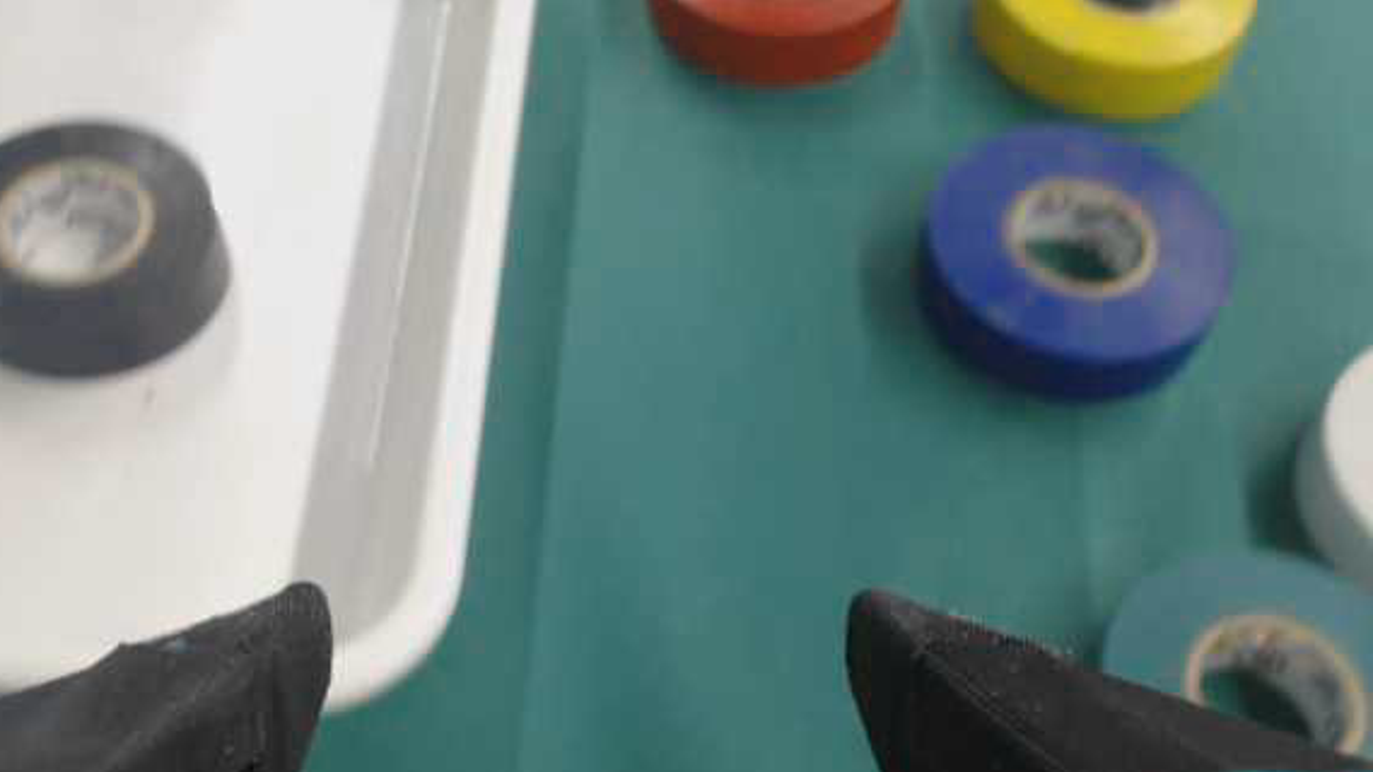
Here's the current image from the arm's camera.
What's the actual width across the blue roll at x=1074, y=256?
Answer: 7.2 cm
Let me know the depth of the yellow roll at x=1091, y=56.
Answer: 40.4 cm
